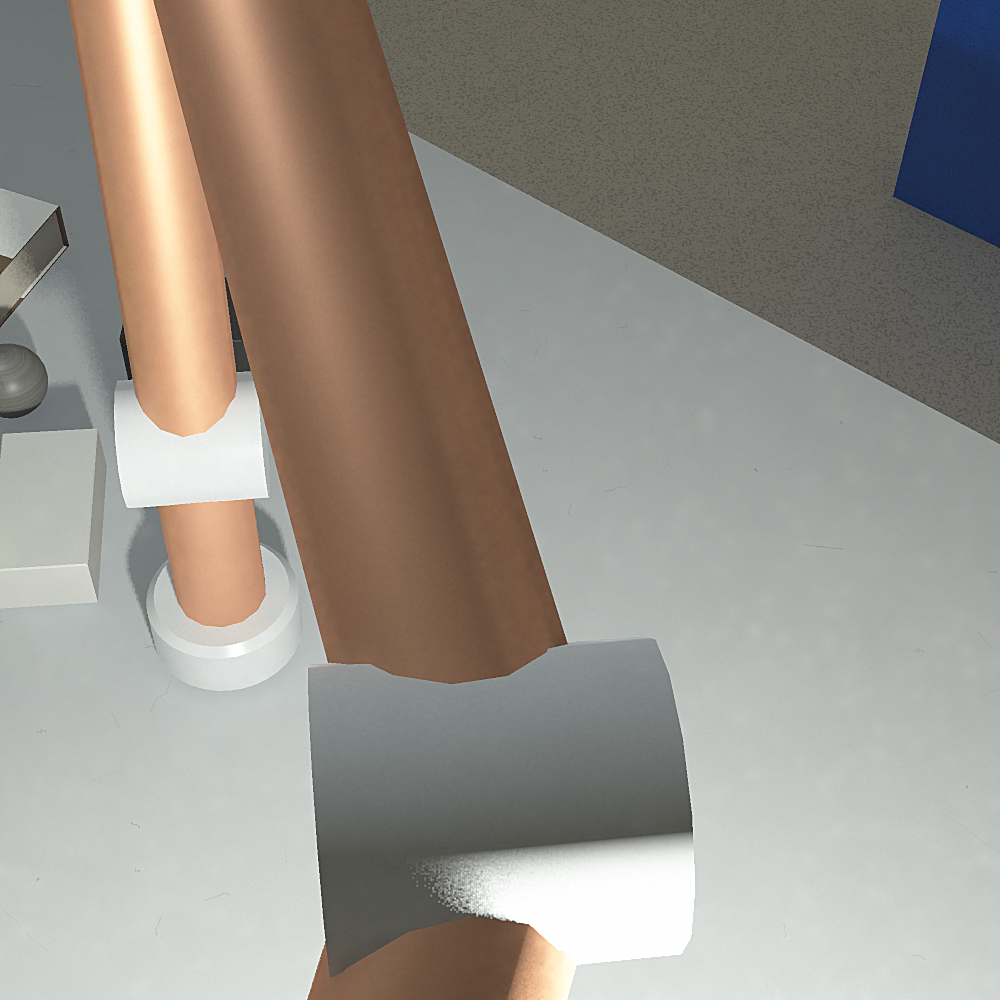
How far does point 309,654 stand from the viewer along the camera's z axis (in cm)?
85.0

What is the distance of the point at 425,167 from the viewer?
3.545ft

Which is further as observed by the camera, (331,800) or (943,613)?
(943,613)

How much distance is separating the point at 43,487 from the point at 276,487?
0.118 meters

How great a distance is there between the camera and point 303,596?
2.862 ft

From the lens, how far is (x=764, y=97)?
2551 mm

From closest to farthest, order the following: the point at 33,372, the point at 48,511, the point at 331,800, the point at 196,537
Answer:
1. the point at 331,800
2. the point at 196,537
3. the point at 48,511
4. the point at 33,372

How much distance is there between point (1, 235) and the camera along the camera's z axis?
0.990 meters

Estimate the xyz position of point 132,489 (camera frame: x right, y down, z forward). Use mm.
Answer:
(-152, -4, 726)

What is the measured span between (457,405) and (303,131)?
0.060 meters

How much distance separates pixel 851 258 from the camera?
2.337 m

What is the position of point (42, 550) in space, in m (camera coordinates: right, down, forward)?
(-0.221, 0.024, 0.849)

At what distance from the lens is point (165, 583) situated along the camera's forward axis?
0.833 meters

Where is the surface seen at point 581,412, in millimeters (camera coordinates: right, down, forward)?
(44, -47, 953)

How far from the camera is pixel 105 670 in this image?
84.3 centimetres

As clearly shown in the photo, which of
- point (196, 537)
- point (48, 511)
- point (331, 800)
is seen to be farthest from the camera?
point (48, 511)

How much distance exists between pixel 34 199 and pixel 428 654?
788mm

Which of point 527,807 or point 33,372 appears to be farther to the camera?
point 33,372

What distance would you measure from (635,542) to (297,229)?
1.945 ft

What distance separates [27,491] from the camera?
87.2cm

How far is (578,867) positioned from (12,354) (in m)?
0.709

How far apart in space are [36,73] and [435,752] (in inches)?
37.65

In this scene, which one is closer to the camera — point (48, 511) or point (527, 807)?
point (527, 807)
